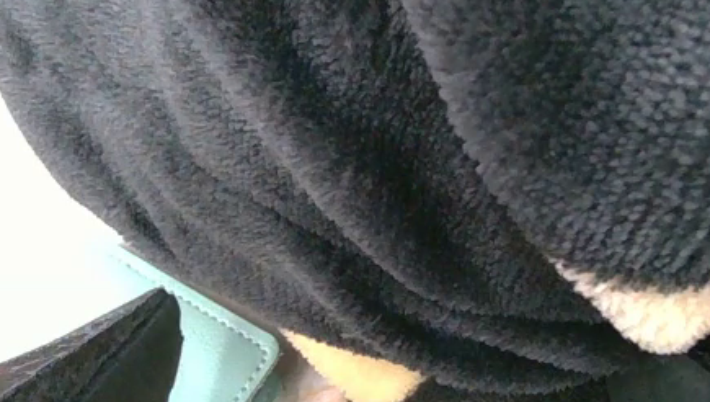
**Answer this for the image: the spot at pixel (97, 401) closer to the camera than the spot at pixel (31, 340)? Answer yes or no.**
yes

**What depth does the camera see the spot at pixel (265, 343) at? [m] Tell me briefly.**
Close to 0.209 metres.

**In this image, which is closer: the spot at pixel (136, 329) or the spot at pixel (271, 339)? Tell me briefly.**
Looks like the spot at pixel (136, 329).

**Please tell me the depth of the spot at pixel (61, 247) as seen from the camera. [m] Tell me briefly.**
The spot at pixel (61, 247) sits about 0.228 metres away.

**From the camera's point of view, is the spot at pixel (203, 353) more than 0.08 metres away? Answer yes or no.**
yes

